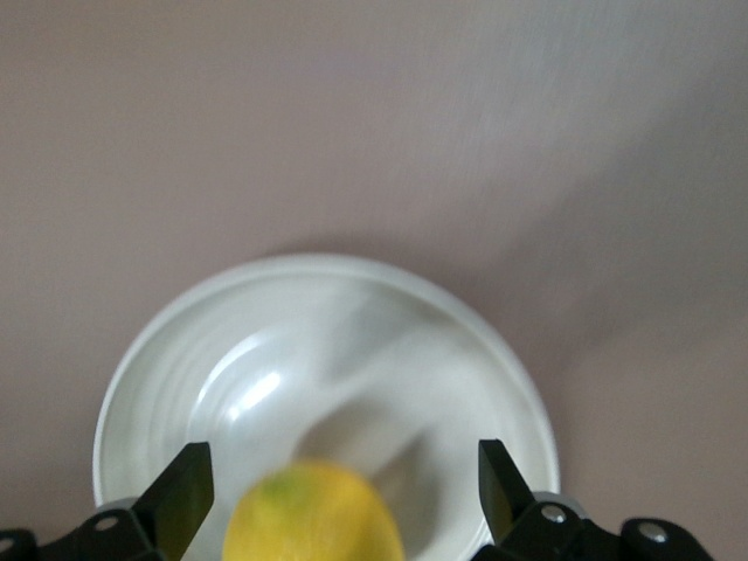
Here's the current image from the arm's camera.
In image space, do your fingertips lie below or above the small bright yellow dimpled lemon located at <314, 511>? above
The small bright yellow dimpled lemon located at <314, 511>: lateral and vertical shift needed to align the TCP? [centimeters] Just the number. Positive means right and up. (-1.3, -2.8)
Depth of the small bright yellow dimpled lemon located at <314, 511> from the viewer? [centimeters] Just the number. 17.1
